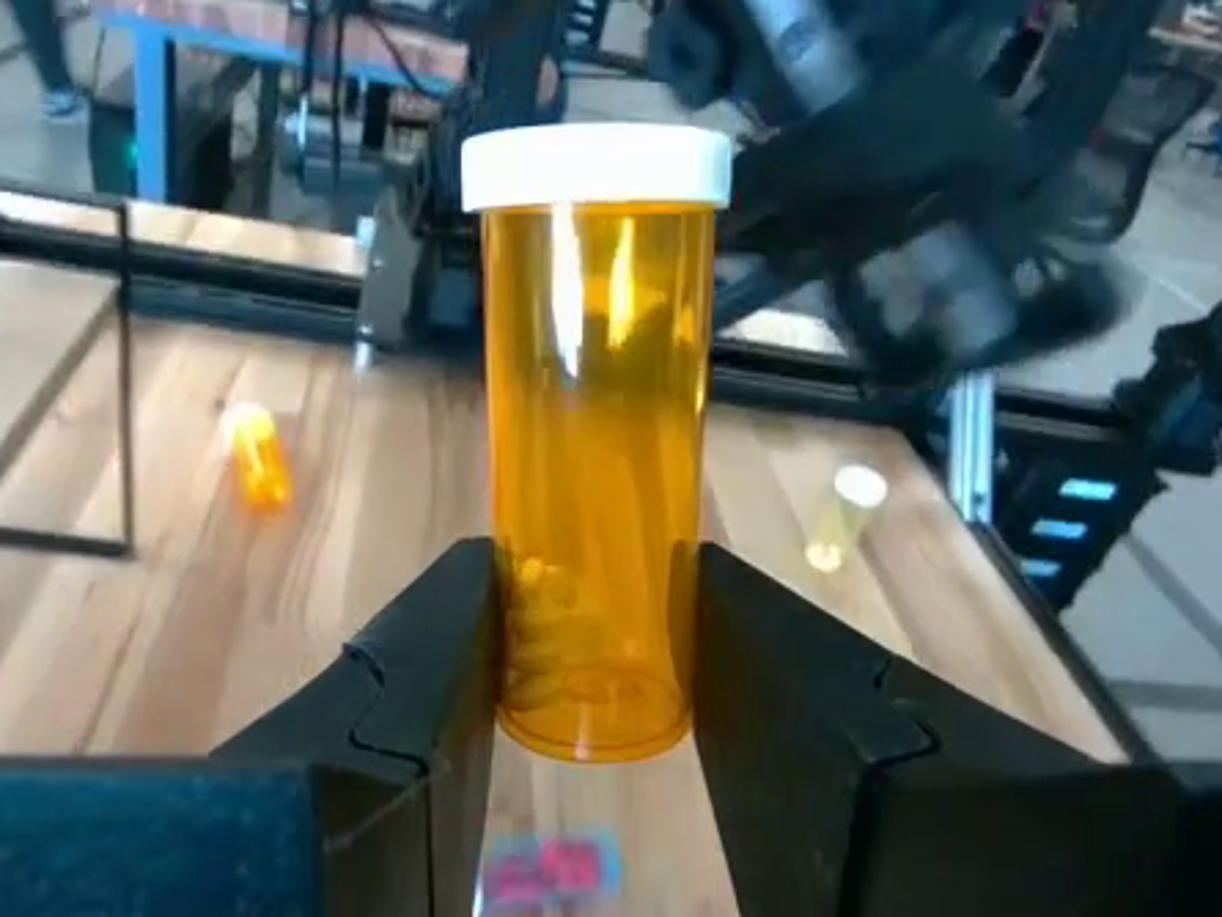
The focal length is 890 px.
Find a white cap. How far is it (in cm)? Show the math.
Pixel: (556, 163)
Edges: (462, 168), (731, 165)
Size in pixels = √((731 − 462)² + (168 − 165)²) = 269 px
Real size ≈ 2.8 cm
Distance = focal length × real size ÷ size in pixels = 890 × 2.8 ÷ 269 = 9.3 cm
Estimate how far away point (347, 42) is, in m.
1.534
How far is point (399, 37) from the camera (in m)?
1.534
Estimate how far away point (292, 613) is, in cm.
42.3
